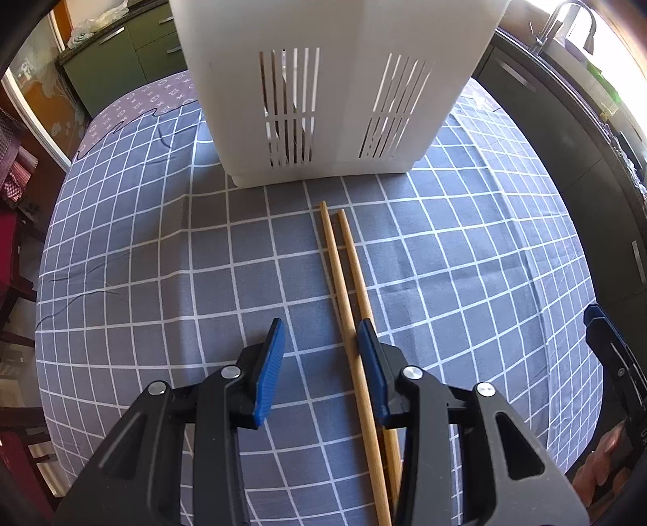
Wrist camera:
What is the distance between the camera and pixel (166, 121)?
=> approx. 7.0 inches
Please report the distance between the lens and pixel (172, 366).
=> approx. 4.6 inches
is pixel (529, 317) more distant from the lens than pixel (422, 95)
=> yes
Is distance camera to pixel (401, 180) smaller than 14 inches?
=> yes
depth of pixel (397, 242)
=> approx. 5.9 inches
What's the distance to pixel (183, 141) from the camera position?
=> approx. 6.7 inches
